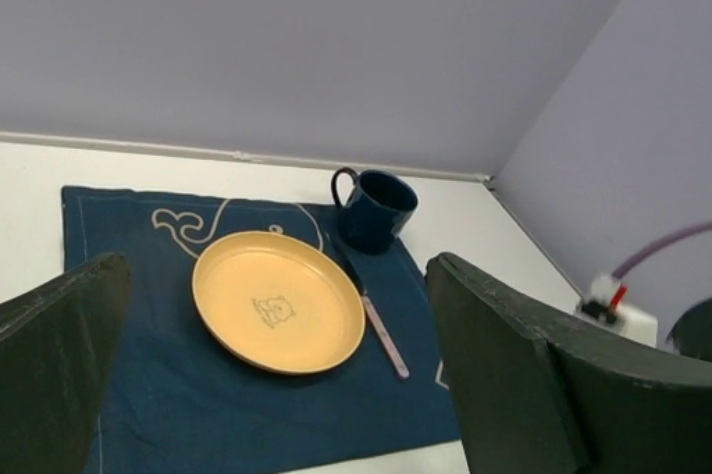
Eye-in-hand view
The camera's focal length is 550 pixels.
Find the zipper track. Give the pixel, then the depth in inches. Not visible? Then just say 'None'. None
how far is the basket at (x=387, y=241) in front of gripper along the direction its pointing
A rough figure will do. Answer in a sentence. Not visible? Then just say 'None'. None
